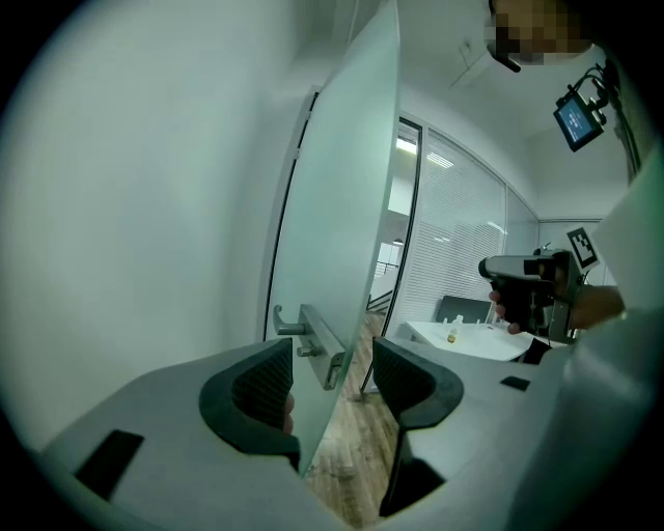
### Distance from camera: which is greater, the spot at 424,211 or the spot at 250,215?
The spot at 424,211 is deeper.

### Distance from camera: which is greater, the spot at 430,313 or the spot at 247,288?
The spot at 430,313 is deeper.

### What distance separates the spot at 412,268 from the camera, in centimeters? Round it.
Estimated at 105cm.

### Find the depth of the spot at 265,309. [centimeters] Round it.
Its depth is about 94cm.

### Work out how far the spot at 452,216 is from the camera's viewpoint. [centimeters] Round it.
I'd say 105cm.

